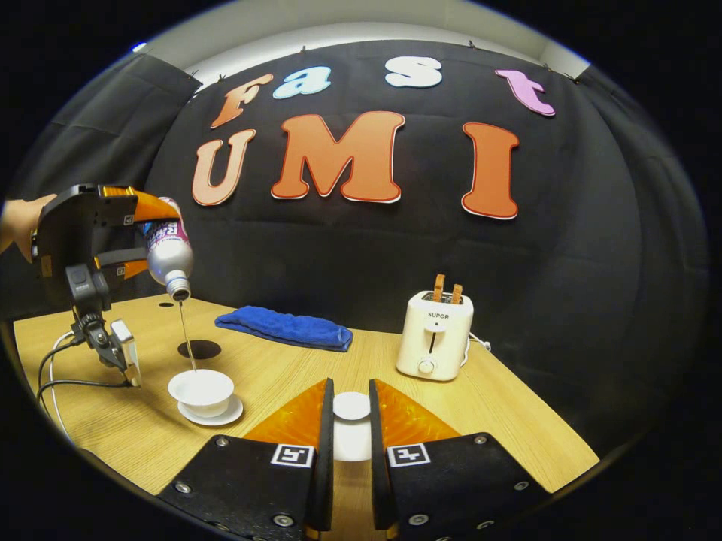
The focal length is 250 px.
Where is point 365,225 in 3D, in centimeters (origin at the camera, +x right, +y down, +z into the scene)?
(1.3, -12.8, 58.6)

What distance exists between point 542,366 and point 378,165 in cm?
78.3

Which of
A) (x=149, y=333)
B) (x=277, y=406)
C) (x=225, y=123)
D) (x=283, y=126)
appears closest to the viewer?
(x=277, y=406)

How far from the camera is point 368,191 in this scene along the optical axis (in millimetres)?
565

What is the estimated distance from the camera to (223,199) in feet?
2.207

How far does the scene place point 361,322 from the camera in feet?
2.101

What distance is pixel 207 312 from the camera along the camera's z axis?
25.07 inches

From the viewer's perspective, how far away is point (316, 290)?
64.7cm

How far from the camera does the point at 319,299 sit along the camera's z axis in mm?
651

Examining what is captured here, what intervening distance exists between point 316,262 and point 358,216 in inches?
7.06

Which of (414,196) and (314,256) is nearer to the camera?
(414,196)

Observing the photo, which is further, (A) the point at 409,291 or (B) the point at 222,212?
(B) the point at 222,212

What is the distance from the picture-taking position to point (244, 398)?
0.273m

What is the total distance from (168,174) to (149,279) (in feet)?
1.777

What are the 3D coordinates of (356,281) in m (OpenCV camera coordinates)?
(-0.010, 0.032, 0.619)

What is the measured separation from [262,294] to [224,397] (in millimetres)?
519

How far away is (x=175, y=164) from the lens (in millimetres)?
719

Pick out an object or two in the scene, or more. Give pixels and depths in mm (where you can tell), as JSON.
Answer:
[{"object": "white teacup lid", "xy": [351, 406]}, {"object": "toaster", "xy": [434, 334], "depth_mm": 370}, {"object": "blue cloth", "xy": [286, 328], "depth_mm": 555}, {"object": "counter", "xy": [511, 421], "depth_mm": 226}]
